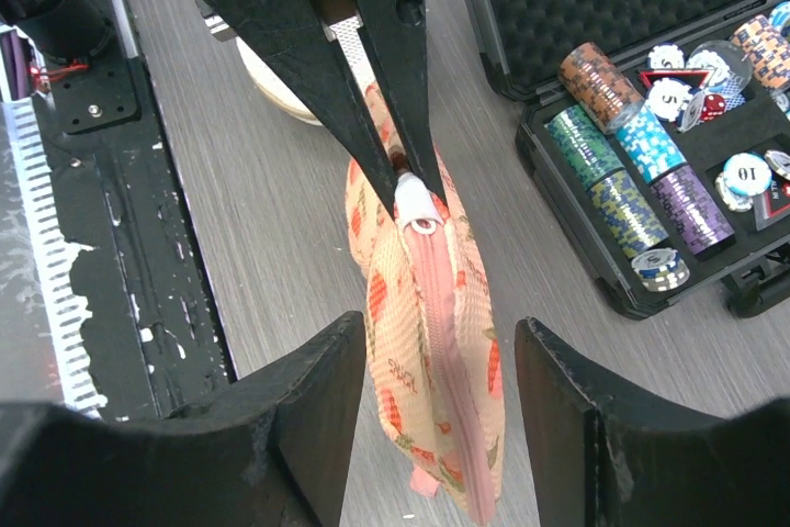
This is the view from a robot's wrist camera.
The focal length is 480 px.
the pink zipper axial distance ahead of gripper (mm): 23
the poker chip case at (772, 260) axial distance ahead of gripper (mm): 189
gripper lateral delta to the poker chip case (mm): right: 289
